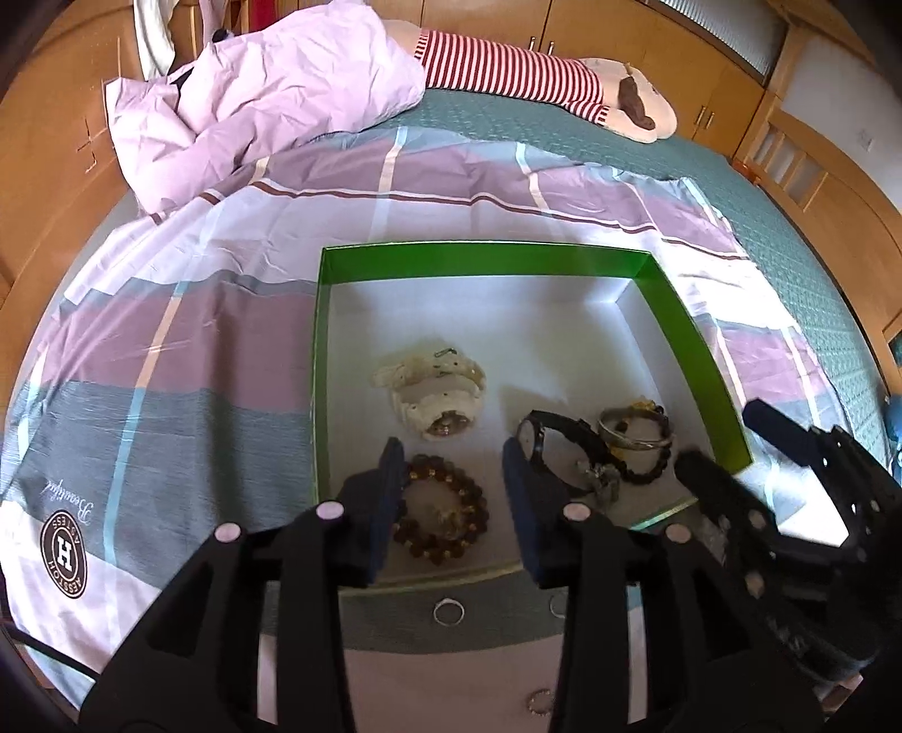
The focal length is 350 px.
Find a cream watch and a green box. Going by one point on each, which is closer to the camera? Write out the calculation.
Cream watch: pixel (434, 392), depth ≈ 21.5 cm
Green box: pixel (480, 257), depth ≈ 24.8 cm
Comparison: 21.5 < 24.8
Answer: cream watch
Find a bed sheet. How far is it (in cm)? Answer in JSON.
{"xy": [169, 316], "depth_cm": 25.2}
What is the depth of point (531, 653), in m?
0.159
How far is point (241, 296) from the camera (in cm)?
26.6
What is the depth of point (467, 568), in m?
0.187
